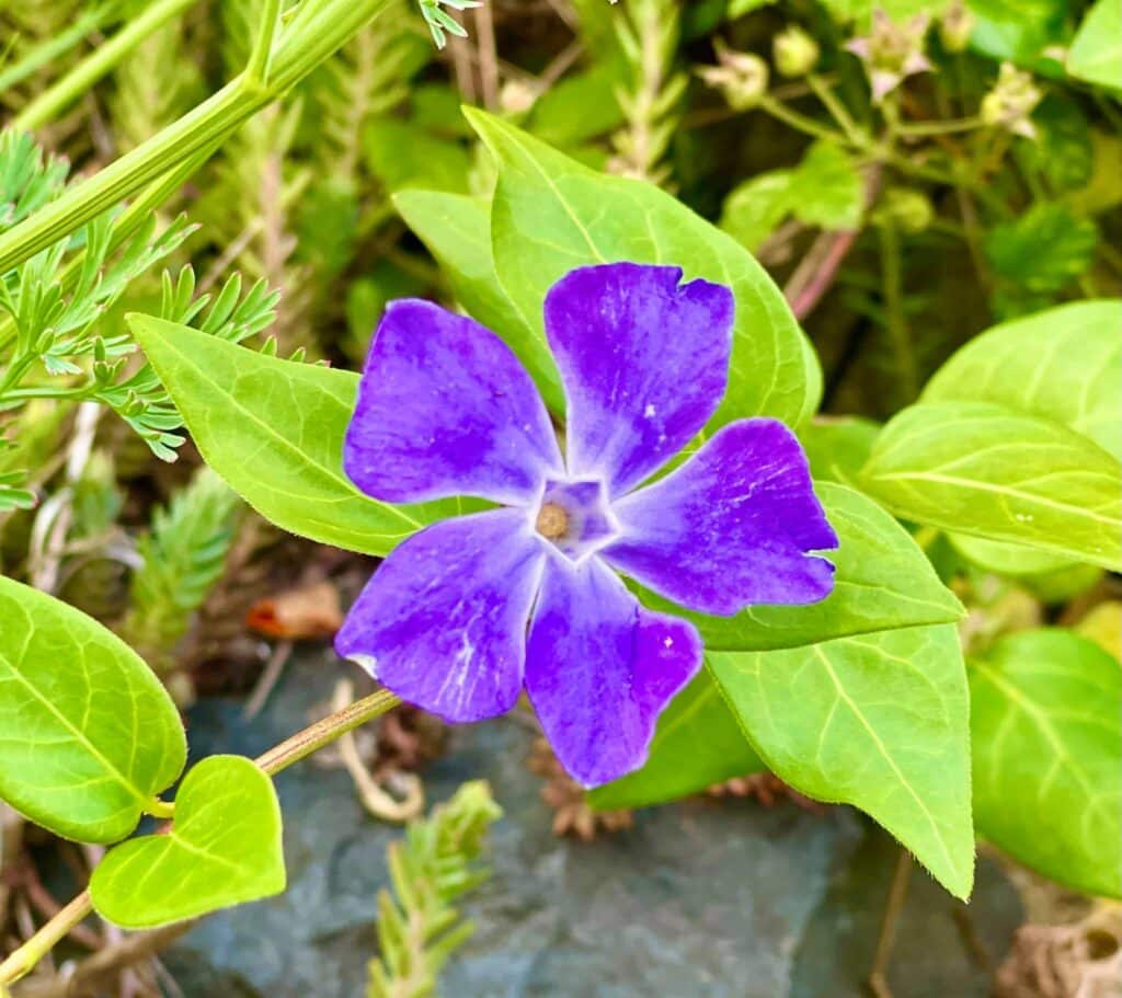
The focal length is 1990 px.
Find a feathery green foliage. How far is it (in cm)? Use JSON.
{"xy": [430, 893], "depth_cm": 23.4}
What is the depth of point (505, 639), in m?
0.171
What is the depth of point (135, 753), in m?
0.186
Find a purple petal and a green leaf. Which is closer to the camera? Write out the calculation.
Purple petal: pixel (638, 365), depth ≈ 17.5 cm
Green leaf: pixel (640, 233), depth ≈ 19.9 cm
Comparison: 17.5 < 19.9
Closer: purple petal
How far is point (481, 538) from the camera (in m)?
0.175
